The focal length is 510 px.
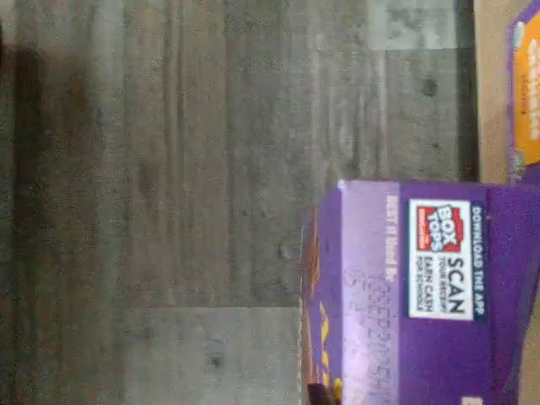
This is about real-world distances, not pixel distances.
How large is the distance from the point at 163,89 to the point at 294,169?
152mm

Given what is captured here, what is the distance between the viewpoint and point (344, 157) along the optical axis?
49.3 cm

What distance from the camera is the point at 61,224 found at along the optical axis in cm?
50.3

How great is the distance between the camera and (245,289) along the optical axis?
1.607 ft

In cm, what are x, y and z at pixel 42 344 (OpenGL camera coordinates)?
(-22.8, -12.9, -49.7)

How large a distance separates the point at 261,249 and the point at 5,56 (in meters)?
0.323

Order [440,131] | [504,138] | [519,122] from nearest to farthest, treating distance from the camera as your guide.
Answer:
[519,122] → [504,138] → [440,131]

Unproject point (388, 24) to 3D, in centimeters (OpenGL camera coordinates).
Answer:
(10.8, 18.2, -49.8)

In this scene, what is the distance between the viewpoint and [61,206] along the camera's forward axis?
0.504m

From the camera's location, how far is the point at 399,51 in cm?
49.7

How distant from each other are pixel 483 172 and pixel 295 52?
21.2 centimetres

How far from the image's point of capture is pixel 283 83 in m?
0.500

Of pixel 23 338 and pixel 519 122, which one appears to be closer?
pixel 519 122

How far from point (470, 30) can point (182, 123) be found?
29.3 cm

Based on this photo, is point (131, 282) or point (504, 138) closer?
point (504, 138)

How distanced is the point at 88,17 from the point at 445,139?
1.224ft

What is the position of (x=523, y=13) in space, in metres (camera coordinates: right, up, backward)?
(0.185, 0.149, -0.385)

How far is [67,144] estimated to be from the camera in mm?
506

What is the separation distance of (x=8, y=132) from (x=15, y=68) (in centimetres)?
6.4

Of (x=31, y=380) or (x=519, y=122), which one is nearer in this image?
(x=519, y=122)

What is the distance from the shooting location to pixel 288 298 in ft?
1.599

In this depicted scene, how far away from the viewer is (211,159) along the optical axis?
49.9 cm

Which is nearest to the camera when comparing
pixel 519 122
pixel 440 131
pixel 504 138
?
pixel 519 122
